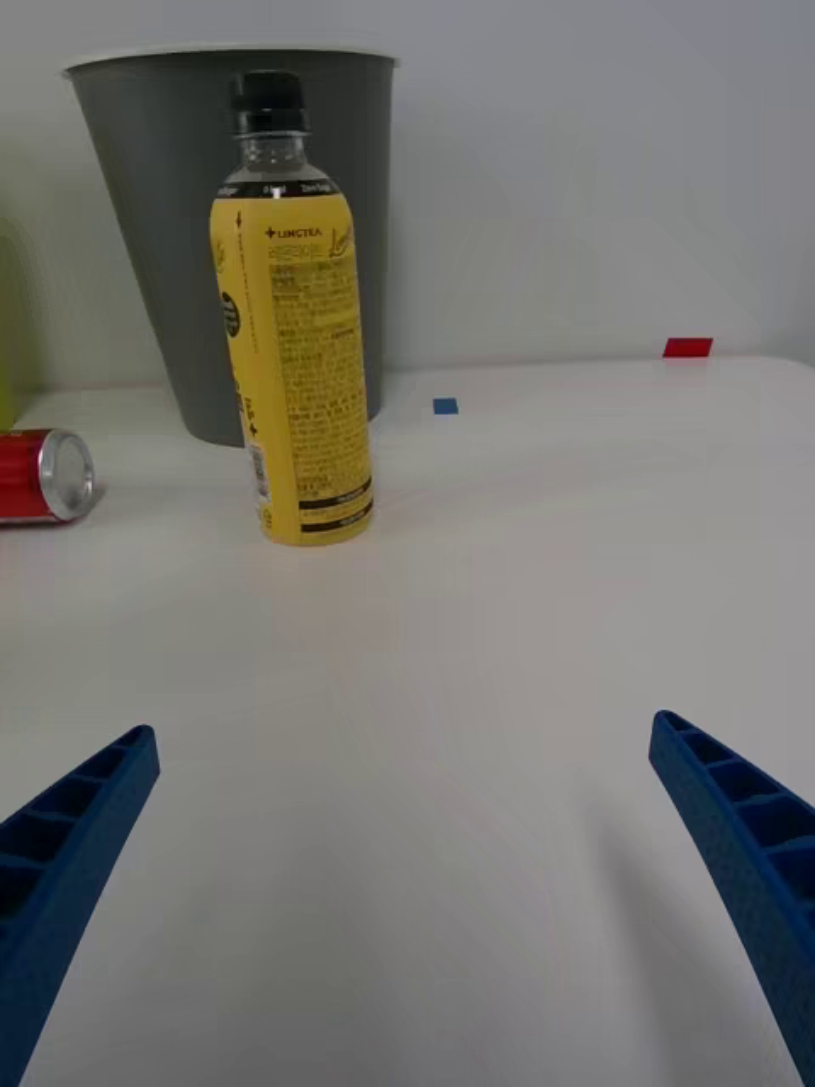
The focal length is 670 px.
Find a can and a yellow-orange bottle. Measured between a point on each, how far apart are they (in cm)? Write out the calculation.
Can: at (58, 478), depth ≈ 36.4 cm
Yellow-orange bottle: at (281, 247), depth ≈ 27.1 cm
Offset in the image plane ≈ 16.4 cm
Depth offset = 36.4 - 27.1 = 9.3 cm
Total distance = √(offset in the image plane² + depth offset²) = √(16.4² + 9.3²) = 18.9 cm
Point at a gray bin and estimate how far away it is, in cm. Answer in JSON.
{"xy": [162, 145], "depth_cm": 36.5}
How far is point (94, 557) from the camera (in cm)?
34.7
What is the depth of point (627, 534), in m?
0.348
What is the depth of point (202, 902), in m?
0.183
